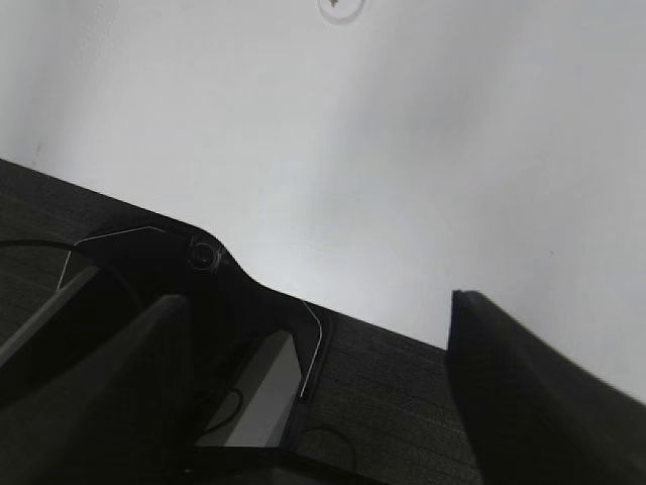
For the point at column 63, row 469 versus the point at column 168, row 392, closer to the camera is the point at column 63, row 469.
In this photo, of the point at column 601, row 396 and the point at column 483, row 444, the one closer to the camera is the point at column 601, row 396.
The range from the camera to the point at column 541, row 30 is 0.32 m.
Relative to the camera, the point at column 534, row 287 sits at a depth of 0.33 m.
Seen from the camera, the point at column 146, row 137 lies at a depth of 0.35 m.
